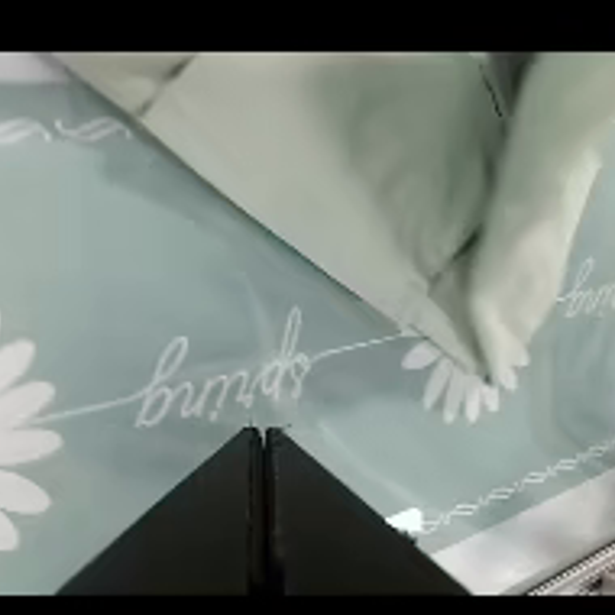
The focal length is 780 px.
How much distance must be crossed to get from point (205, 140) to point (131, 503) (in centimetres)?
16.2

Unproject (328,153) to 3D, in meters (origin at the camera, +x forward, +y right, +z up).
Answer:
(0.389, 0.010, 0.076)

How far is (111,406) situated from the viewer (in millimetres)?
321

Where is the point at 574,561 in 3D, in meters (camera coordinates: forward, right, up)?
(0.539, 0.184, -0.176)

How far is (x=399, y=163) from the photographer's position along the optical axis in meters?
0.419

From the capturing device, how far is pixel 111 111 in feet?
1.043

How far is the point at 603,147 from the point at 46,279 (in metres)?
0.392

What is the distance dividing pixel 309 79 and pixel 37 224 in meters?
0.154

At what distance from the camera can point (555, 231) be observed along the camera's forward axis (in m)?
0.506

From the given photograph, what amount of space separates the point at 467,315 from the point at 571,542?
195mm

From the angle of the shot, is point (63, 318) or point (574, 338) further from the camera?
point (574, 338)

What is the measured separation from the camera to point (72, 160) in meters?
0.308

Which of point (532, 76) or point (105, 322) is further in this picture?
point (532, 76)

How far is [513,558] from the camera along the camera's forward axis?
1.629 ft

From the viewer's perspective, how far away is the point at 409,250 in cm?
42.6

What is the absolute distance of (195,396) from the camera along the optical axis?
34.6cm

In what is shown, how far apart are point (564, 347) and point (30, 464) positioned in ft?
1.172

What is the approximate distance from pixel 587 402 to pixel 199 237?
12.79 inches

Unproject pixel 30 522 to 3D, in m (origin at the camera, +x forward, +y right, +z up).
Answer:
(0.300, -0.109, -0.085)

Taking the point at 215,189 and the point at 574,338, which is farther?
the point at 574,338

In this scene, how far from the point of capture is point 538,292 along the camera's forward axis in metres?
0.500
